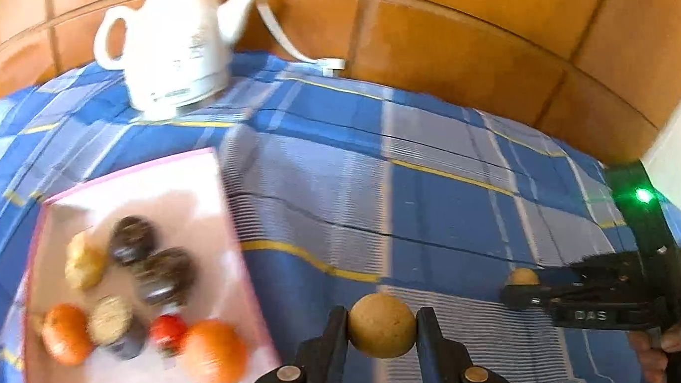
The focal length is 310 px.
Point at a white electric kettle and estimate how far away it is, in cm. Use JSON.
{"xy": [174, 62], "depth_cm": 25.1}
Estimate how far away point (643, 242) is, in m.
0.13
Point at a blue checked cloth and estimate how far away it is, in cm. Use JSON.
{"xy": [359, 188], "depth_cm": 29.5}
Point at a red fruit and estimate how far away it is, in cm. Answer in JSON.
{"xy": [168, 329], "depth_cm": 14.1}
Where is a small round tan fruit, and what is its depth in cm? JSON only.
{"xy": [381, 327], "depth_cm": 10.8}
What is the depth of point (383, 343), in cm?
10.8
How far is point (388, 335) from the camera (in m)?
0.11
